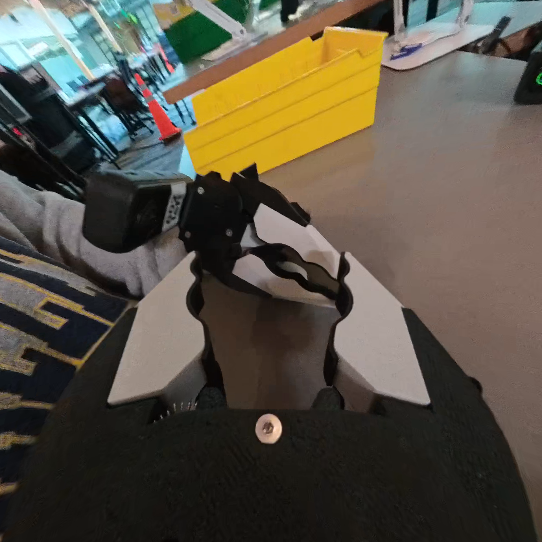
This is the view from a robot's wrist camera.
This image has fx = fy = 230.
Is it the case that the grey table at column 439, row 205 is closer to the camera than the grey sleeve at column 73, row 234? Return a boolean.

true

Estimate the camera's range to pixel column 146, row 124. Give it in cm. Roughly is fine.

416 cm

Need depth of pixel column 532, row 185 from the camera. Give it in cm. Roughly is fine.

20 cm

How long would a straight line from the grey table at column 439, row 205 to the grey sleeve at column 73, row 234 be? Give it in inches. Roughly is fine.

16 in

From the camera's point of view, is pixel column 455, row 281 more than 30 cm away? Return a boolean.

false

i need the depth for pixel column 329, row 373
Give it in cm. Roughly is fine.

8 cm

